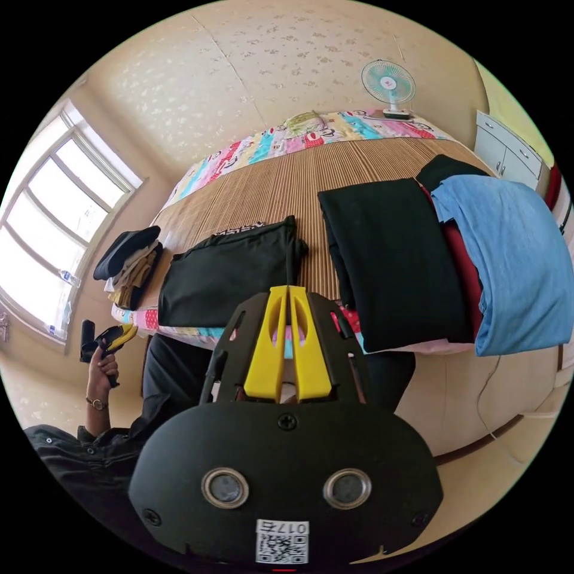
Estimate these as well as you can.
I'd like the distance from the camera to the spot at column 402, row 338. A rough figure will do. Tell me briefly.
The estimated depth of the spot at column 402, row 338 from the camera is 0.26 meters.
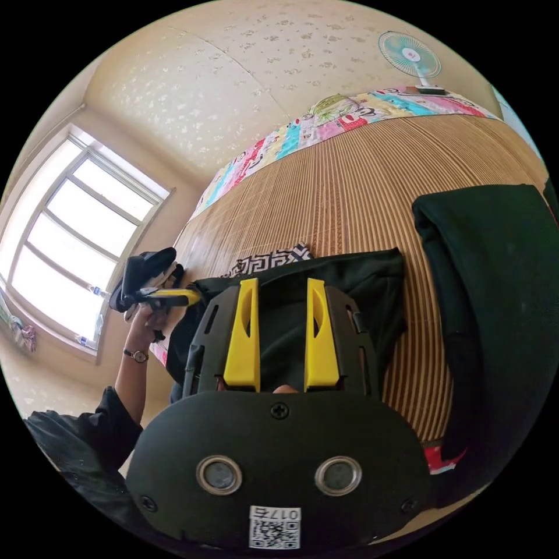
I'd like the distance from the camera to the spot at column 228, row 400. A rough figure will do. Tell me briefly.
The estimated depth of the spot at column 228, row 400 from the camera is 0.05 meters.
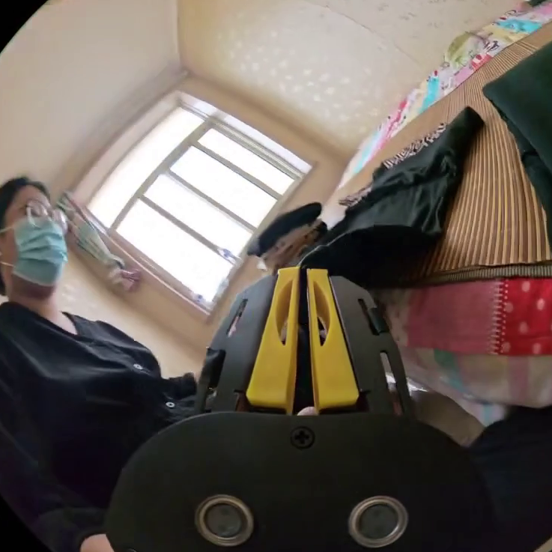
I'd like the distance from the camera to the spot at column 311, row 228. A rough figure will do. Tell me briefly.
The estimated depth of the spot at column 311, row 228 from the camera is 1.07 meters.
